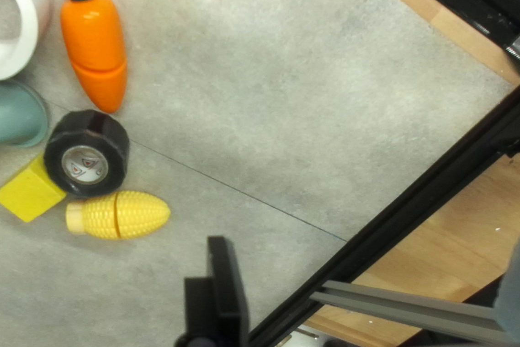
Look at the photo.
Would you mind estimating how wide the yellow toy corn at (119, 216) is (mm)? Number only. 36
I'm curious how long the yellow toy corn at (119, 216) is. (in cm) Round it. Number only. 8
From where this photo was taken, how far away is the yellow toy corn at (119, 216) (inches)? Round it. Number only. 14
